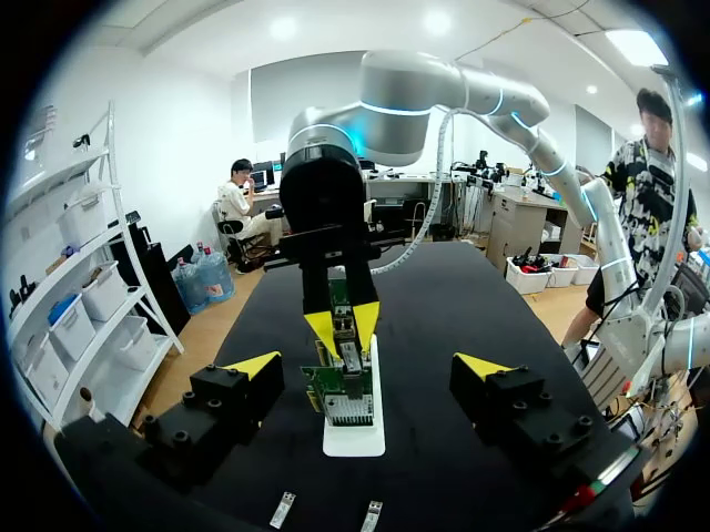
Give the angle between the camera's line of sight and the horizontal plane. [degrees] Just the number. 28
